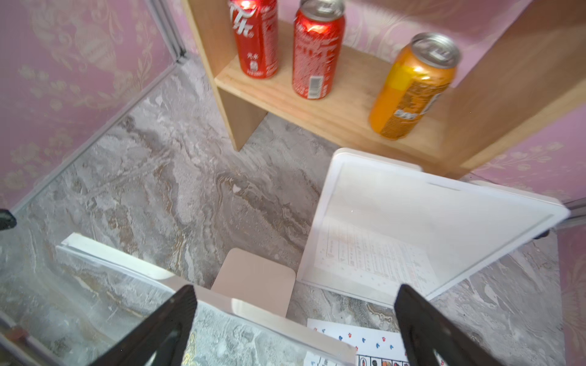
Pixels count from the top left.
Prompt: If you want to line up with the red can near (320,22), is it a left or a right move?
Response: Going by the photo, right.

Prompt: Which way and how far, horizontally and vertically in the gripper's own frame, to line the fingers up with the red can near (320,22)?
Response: It's 3 cm to the right and 13 cm up in the gripper's frame.

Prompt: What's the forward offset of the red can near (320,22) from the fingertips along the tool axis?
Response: Something like 22 cm.

